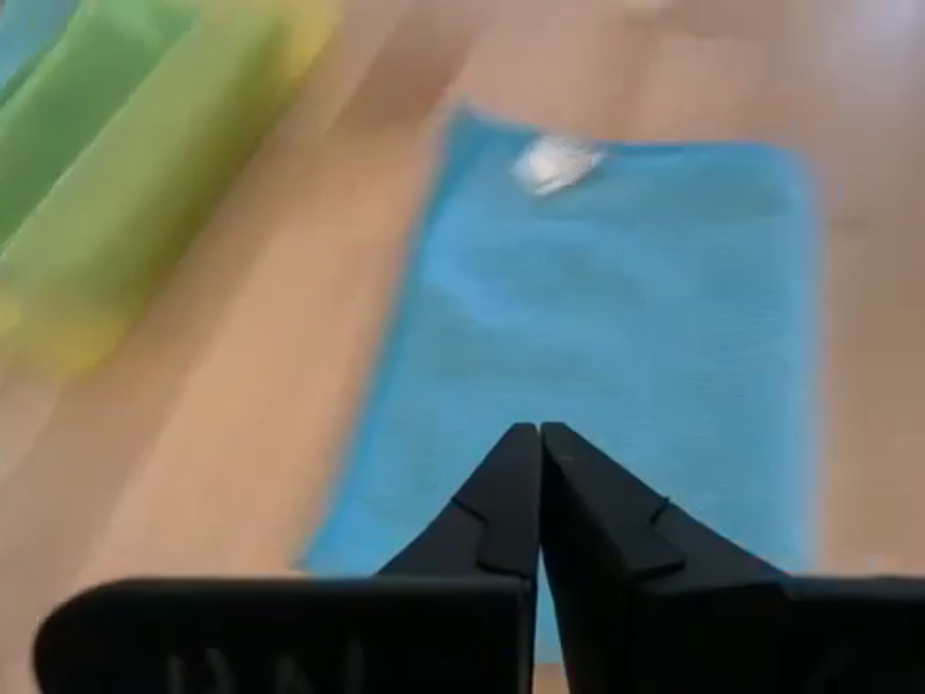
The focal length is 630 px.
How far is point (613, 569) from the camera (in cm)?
6.1
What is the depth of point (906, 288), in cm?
23.1
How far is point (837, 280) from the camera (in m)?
0.236
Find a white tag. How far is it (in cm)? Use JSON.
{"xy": [555, 162], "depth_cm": 27.5}
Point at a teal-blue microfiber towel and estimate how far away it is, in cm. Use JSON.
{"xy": [607, 311], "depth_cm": 23.6}
